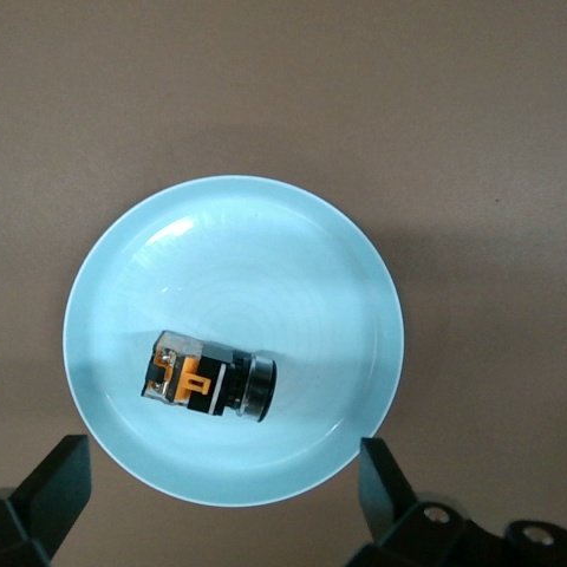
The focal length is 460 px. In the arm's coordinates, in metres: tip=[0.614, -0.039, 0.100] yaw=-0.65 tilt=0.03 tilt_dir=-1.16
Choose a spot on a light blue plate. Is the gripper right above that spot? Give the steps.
Light blue plate: at (242, 262)
Going straight down, the gripper lands at: (228, 396)
Offset right in the image ≈ 0.008 m
Offset up in the image ≈ 0.067 m
Image right, in the arm's axes = (cos(yaw), sin(yaw)) = (cos(-0.65), sin(-0.65)) = (0.796, -0.605)
Image up, in the arm's axes = (-sin(yaw), cos(yaw)) = (0.605, 0.796)
Move = offset right × image right + offset up × image up = 0.008 × (0.796, -0.605) + 0.067 × (0.605, 0.796) = (0.047, 0.048) m
Target = tip + move = (0.614, -0.039) + (0.047, 0.048) = (0.661, 0.009) m
Length of the move = √(0.047² + 0.048²) = 0.067 m
Lined up (within 0.02 m)? 0.067 ≥ 0.02, so no
